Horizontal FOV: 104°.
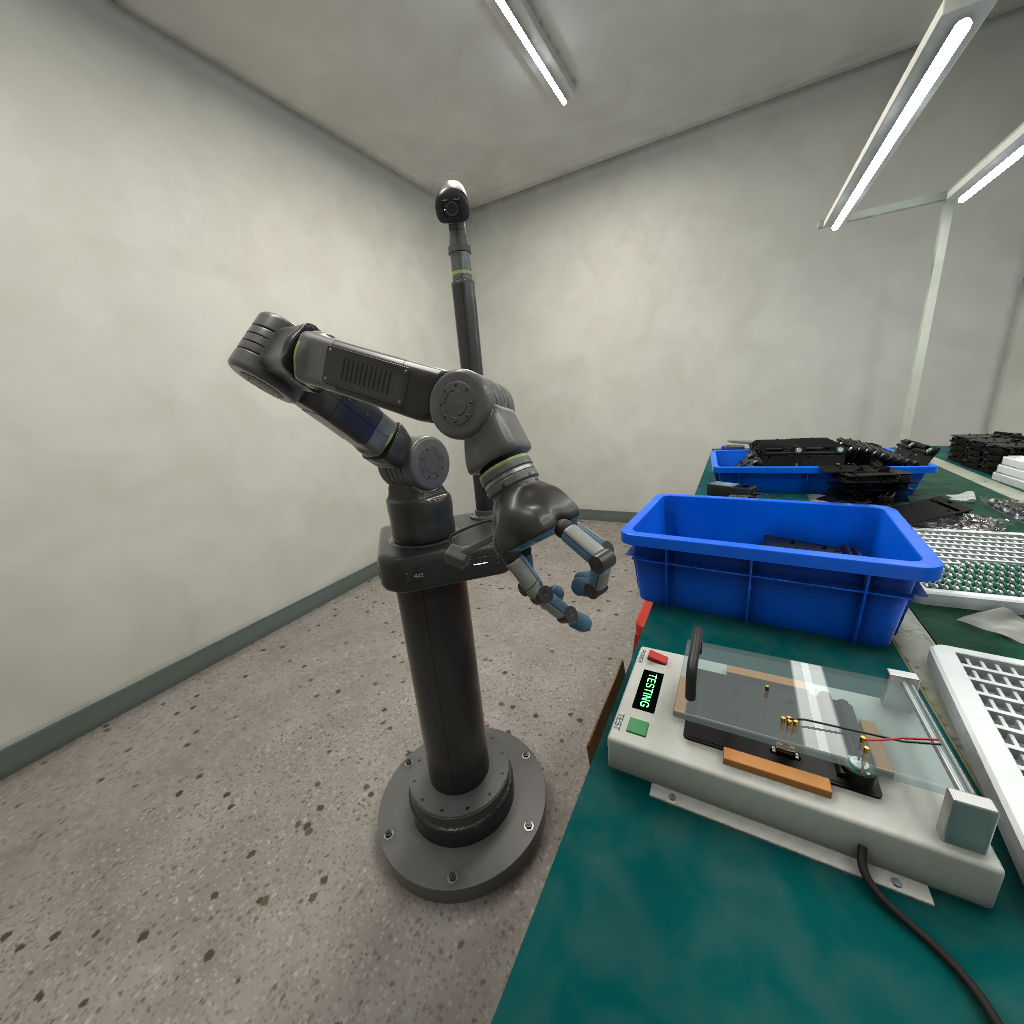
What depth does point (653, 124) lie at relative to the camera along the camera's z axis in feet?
8.154

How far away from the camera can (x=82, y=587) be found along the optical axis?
5.046ft

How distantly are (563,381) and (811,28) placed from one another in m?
2.162

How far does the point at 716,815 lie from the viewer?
360mm

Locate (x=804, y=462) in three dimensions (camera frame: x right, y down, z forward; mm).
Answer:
(963, -163, 1306)

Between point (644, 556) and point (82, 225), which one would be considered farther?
point (82, 225)

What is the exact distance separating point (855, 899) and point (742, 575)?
380 millimetres

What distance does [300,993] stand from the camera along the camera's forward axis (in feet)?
2.664

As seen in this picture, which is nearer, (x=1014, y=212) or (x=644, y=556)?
(x=644, y=556)

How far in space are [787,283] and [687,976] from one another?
10.891 ft

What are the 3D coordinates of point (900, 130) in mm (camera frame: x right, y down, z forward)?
(1011, -992, 1033)

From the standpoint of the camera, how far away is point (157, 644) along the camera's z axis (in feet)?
5.755

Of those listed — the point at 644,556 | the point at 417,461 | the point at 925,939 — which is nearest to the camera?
the point at 925,939

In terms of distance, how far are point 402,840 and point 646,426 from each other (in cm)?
298.2

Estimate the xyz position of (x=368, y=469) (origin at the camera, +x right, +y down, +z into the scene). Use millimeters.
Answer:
(-980, -290, 2710)

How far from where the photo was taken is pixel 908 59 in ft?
6.780

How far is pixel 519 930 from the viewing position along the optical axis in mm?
879

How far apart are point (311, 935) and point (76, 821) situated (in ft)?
3.053

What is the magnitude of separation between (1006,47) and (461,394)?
3.576m

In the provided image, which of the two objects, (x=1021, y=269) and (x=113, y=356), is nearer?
(x=113, y=356)

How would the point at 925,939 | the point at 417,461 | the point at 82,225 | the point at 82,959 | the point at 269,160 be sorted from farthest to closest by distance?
the point at 269,160 → the point at 82,225 → the point at 82,959 → the point at 417,461 → the point at 925,939

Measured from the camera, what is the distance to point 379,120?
2.250m

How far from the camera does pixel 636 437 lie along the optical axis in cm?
325.1
